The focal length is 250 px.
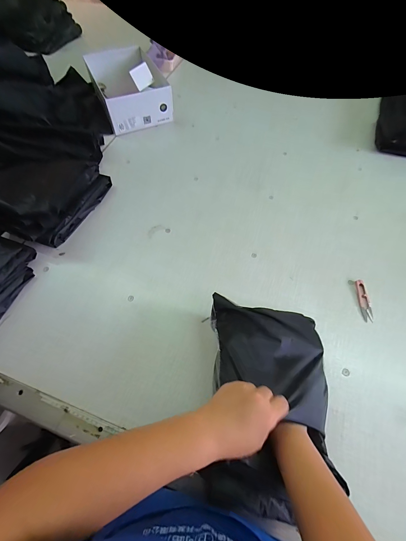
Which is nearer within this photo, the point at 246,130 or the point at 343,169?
the point at 343,169

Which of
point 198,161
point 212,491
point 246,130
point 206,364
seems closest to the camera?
point 212,491

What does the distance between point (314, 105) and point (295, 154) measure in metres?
0.343

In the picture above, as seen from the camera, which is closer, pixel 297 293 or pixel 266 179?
pixel 297 293

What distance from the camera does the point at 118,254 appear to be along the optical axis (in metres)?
0.655

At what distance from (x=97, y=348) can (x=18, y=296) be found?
0.787 ft

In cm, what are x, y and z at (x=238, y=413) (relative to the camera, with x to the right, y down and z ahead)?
(4.2, 17.0, 29.8)

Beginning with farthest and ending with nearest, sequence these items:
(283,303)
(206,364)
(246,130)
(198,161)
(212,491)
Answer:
(246,130) → (198,161) → (283,303) → (206,364) → (212,491)

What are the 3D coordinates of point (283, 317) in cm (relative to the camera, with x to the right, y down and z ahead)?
(16.7, 9.8, 52.0)

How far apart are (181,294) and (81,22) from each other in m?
1.991

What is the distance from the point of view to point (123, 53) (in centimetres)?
105.4

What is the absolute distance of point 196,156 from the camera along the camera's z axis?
875 millimetres

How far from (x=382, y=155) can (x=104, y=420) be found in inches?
45.27

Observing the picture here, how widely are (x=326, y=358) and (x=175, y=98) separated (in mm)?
1138

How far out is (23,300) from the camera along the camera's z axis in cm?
59.9

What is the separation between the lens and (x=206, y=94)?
1088mm

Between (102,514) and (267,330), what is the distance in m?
0.338

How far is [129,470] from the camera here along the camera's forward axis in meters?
0.268

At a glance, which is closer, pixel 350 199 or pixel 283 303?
pixel 283 303

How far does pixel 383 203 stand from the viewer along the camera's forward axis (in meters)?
0.745

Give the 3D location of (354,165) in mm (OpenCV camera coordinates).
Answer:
(508, -354, 839)

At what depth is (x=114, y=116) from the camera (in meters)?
0.900

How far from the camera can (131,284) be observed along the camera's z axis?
2.023ft
